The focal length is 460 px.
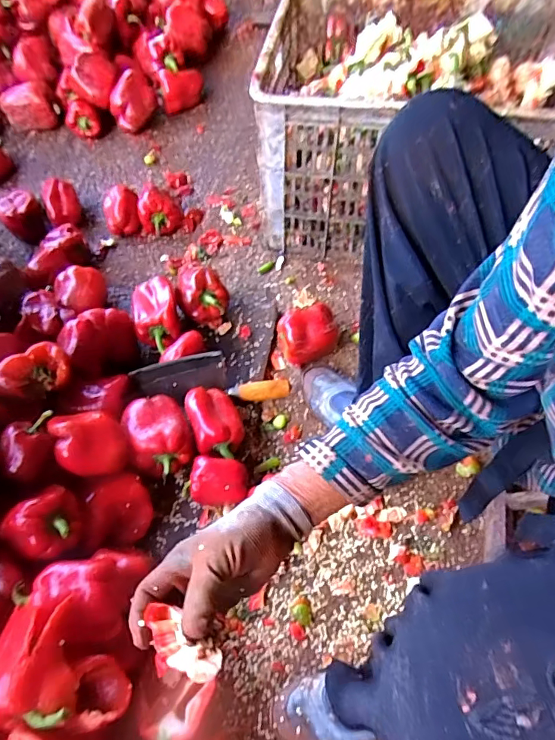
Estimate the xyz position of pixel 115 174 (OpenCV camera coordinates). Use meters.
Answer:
(-0.402, -0.462, 1.212)

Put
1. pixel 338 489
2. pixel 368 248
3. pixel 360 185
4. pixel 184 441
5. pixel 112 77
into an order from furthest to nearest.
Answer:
pixel 112 77
pixel 360 185
pixel 184 441
pixel 368 248
pixel 338 489

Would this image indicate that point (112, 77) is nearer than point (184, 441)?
No

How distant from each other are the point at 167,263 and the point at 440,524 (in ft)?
2.403

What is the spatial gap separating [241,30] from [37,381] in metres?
1.325

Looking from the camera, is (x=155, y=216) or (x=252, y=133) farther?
(x=252, y=133)

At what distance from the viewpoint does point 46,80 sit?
50.94 inches

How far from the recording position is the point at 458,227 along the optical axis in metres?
0.498

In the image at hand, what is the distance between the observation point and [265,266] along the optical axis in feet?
3.258

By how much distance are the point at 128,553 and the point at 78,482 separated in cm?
13.3

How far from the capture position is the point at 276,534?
36.1 centimetres

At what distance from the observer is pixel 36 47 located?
129.3cm

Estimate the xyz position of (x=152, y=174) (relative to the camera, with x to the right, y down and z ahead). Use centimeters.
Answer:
(-30.7, -45.4, 119.8)

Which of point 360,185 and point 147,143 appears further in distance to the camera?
point 147,143

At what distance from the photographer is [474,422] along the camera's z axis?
390 millimetres

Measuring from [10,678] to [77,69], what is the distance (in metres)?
1.345

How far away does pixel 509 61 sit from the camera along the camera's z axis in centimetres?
95.0

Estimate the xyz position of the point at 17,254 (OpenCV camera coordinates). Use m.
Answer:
(-0.582, -0.245, 1.051)

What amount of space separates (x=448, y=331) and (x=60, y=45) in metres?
1.475

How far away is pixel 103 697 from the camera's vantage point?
45.7cm

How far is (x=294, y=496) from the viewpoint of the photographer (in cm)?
37.7

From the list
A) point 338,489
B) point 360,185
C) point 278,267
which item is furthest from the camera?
point 278,267

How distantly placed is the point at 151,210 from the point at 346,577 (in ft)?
2.680
